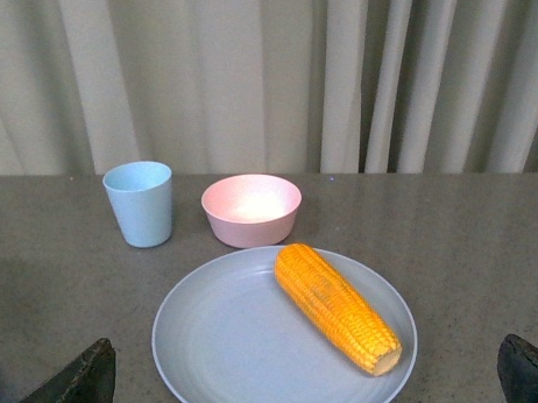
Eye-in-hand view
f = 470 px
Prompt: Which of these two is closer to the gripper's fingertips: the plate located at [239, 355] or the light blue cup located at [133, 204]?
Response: The plate

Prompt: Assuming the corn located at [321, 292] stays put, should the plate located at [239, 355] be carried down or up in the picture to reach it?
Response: Up

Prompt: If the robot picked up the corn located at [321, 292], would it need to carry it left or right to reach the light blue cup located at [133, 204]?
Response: Left

